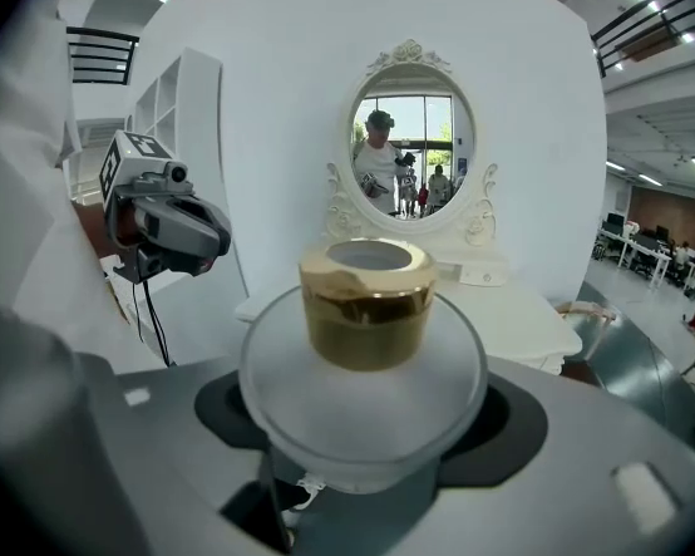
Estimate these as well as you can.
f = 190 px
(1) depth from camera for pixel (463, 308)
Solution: 49.8 centimeters
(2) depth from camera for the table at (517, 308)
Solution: 45.2 centimeters
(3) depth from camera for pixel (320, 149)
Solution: 67.3 centimeters
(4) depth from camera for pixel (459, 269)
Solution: 58.9 centimeters
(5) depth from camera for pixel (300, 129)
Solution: 66.2 centimeters
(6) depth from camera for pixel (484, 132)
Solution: 43.3 centimeters
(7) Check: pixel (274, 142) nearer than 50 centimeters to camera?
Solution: no
